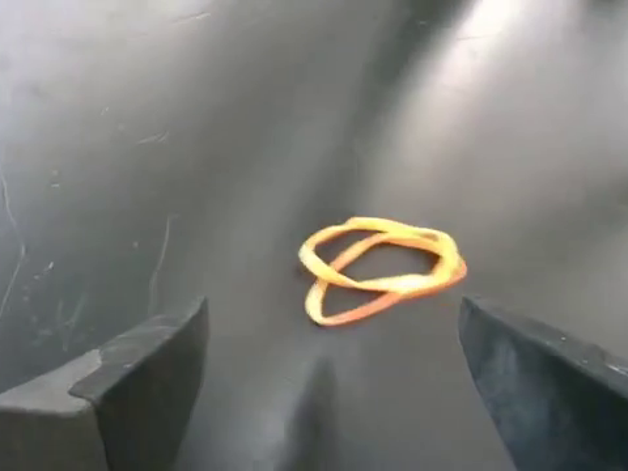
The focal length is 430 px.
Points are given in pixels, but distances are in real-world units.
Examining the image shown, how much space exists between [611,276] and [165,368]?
24.7cm

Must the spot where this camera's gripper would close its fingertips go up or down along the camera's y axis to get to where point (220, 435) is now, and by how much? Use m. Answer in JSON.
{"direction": "down", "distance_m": 0.054}

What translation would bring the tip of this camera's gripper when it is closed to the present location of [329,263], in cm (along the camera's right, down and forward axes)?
(0.1, -0.7, 8.7)

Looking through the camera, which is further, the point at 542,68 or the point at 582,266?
the point at 542,68

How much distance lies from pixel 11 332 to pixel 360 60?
23.1cm

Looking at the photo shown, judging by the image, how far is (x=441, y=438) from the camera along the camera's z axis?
0.572 feet

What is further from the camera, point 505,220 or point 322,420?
point 505,220

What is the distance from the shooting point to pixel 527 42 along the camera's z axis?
0.319 metres

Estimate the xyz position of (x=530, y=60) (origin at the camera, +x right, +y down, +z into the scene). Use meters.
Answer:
(0.155, -0.125, 0.309)

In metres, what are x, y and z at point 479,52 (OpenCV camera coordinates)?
(0.114, -0.127, 0.298)

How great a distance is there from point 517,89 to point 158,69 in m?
0.229

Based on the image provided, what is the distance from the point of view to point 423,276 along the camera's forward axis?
0.204 m

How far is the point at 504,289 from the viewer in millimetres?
214

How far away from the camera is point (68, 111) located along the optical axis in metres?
0.197

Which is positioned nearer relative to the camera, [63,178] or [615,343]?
[63,178]

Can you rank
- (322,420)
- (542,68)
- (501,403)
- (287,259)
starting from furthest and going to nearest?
(542,68), (287,259), (322,420), (501,403)

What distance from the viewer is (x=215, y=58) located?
0.773 feet

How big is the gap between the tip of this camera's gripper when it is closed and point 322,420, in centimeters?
7.7

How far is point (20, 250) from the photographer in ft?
0.541

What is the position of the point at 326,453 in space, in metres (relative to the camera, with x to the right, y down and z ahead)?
(0.005, 0.084, 0.161)

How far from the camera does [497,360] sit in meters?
0.090

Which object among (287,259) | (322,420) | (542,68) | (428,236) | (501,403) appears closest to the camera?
(501,403)

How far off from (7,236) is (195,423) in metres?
0.107

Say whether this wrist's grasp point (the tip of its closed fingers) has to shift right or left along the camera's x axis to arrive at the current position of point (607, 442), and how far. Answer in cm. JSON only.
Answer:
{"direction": "right", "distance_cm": 3.8}

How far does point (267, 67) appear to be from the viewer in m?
0.241

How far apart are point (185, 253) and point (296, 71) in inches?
5.10

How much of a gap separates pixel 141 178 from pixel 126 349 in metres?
0.136
